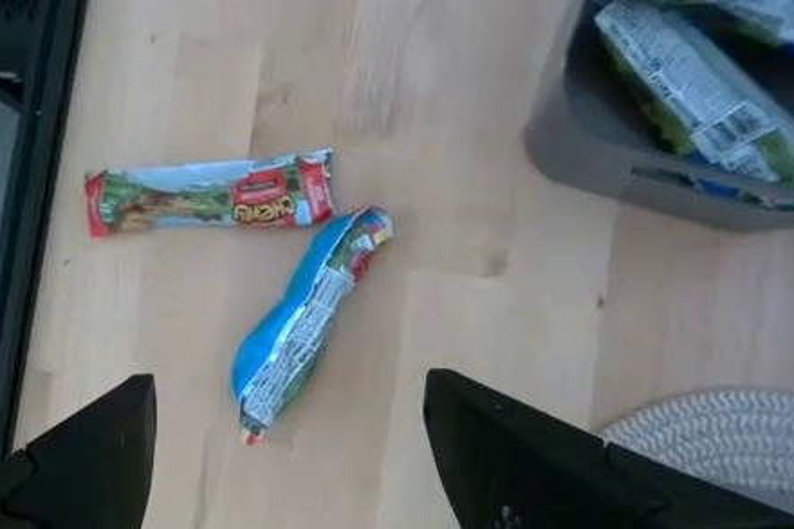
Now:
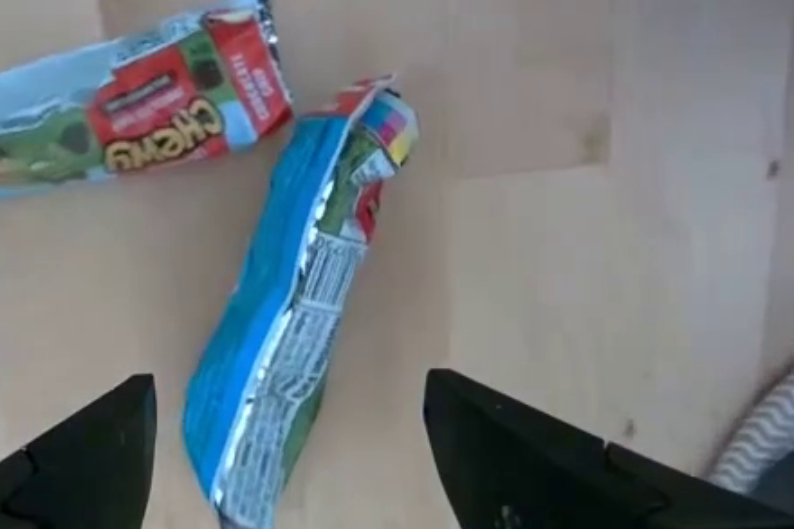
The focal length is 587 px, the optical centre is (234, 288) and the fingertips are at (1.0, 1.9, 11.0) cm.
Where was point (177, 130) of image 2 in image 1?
[272, 207]
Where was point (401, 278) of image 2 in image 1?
[375, 314]
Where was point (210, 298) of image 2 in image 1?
[267, 297]
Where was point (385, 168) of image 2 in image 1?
[369, 245]
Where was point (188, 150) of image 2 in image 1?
[275, 218]
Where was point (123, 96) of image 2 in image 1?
[250, 184]
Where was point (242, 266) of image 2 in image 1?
[288, 281]
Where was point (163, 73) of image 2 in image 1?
[271, 179]
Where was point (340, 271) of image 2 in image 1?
[335, 290]
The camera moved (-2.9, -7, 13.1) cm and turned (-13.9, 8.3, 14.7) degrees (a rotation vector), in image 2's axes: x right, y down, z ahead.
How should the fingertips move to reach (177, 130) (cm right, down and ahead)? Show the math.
In image 1: (272, 207)
Lens distortion: small
Without the rotation = (272, 207) rotated by (13.9, -8.3, -14.7) degrees = (144, 58)
Shift in y = 58 - 130 = -72 px
Pixels from centre = 58 - 288 = -230 px
Depth = (focal length * move down - pixels from centre * move ahead) / shift = (587 * (-7) - (-230) * 13.1) / (-72) = (-4109 - (-3013)) / (-72) = -1096 / (-72) = 15.2 cm
Right of the camera = (x - centre x) * depth / focal length = (177 - 234) * 15.2 / 587 = -1.5 cm
Down from the camera = (y - centre y) * depth / focal length = (130 - 288) * 15.2 / 587 = -4.1 cm
Offset = (right, down, depth) - fingertips = (-1.5, -4.1, 15.2) - (1.0, 1.9, 11.0) = (-2.5, -6.0, 4.2) cm
Would the fingertips close on that exact spot? no
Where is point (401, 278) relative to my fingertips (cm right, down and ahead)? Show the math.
In image 1: (375, 314)
Lens distortion: small
Without the rotation = (375, 314) rotated by (13.9, -8.3, -14.7) degrees = (274, 146)
Shift in y = 146 - 278 = -132 px
Pixels from centre = 146 - 288 = -142 px
Depth = (focal length * move down - pixels from centre * move ahead) / shift = (587 * (-7) - (-142) * 13.1) / (-132) = (-4109 - (-1860.2)) / (-132) = -2248.8 / (-132) = 17.0 cm
Right of the camera = (x - centre x) * depth / focal length = (401 - 234) * 17.0 / 587 = 4.8 cm
Down from the camera = (y - centre y) * depth / focal length = (278 - 288) * 17.0 / 587 = -0.3 cm
Offset = (right, down, depth) - fingertips = (4.8, -0.3, 17.0) - (1.0, 1.9, 11.0) = (3.8, -2.2, 6.0) cm
Would the fingertips close on that exact spot? no
